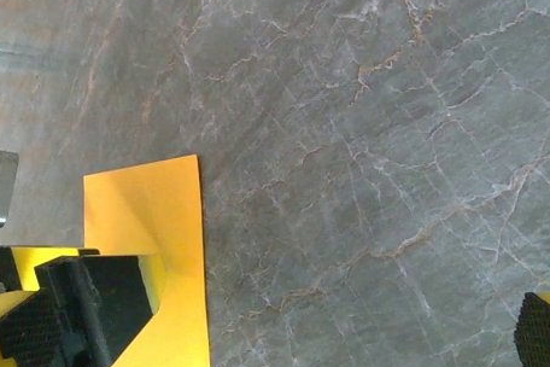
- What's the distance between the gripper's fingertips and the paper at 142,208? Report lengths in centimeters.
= 26.3
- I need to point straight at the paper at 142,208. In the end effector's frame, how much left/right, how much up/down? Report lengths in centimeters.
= 10.2 left, 11.9 down
